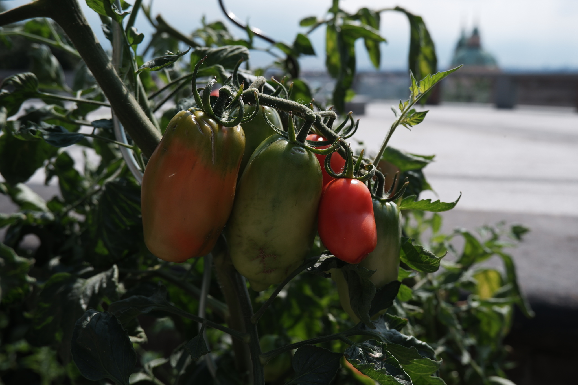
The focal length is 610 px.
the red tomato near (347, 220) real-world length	51 mm
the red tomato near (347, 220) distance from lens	358 mm
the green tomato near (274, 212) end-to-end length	91 mm
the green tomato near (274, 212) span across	50 mm
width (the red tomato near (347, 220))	33 mm
